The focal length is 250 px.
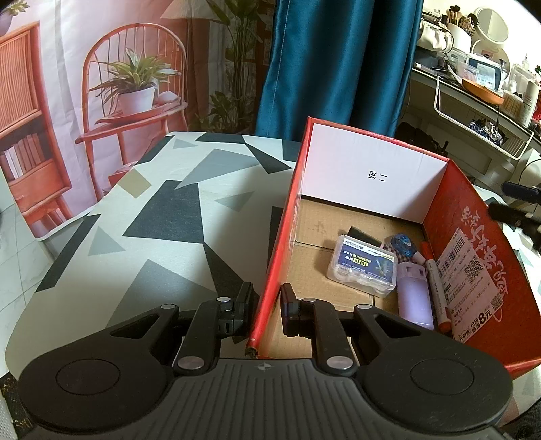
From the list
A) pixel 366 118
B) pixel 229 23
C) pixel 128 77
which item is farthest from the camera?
pixel 229 23

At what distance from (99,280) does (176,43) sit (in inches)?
34.75

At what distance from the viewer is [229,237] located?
31.2cm

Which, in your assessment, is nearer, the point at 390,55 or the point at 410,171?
the point at 410,171

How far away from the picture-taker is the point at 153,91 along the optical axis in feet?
2.467

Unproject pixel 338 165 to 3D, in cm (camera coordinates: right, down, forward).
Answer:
(10.1, -9.1, 33.9)

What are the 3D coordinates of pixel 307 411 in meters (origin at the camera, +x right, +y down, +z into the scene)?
(0.009, 0.039, 0.043)

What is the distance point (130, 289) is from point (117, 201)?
17.3cm

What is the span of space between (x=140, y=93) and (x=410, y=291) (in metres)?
0.946

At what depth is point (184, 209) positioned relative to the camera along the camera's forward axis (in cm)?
34.5

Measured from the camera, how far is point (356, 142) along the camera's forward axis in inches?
12.43

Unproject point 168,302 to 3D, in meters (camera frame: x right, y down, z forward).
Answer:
(-0.100, 0.073, 0.235)

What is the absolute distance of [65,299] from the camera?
0.211 m

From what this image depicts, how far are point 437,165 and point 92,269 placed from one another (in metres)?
0.487

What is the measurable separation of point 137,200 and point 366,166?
34.4cm

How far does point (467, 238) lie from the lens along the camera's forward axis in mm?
229

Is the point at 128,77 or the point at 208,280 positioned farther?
the point at 128,77

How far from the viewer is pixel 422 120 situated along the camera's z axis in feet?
3.383

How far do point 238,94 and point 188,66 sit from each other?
0.328m

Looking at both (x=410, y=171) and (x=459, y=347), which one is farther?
(x=410, y=171)

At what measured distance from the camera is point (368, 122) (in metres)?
0.558

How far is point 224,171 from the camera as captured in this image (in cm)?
42.9

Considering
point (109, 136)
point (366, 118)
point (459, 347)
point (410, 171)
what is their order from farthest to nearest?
point (109, 136) > point (366, 118) > point (410, 171) > point (459, 347)
